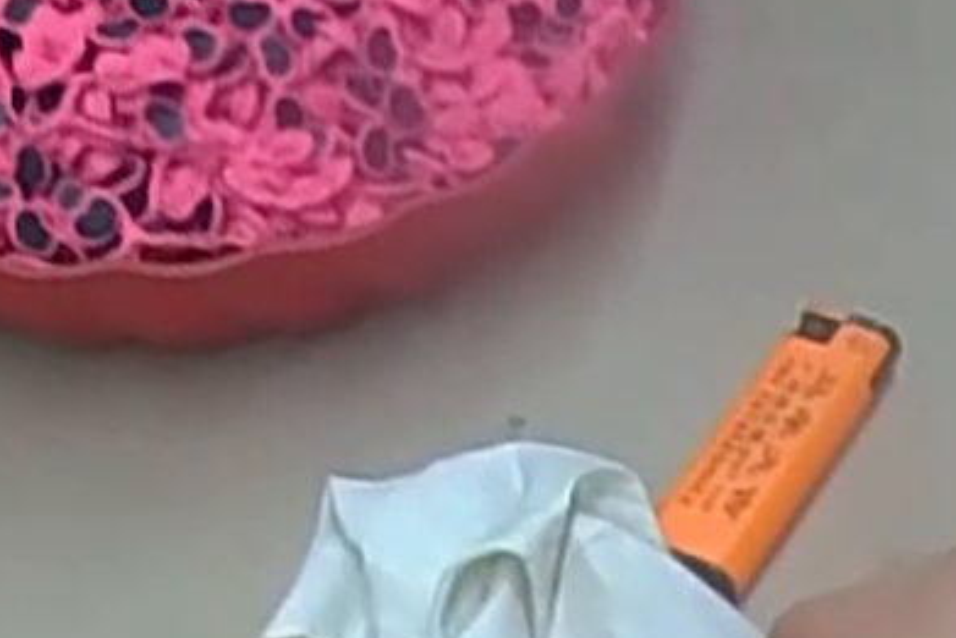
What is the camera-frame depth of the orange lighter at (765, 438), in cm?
40.1
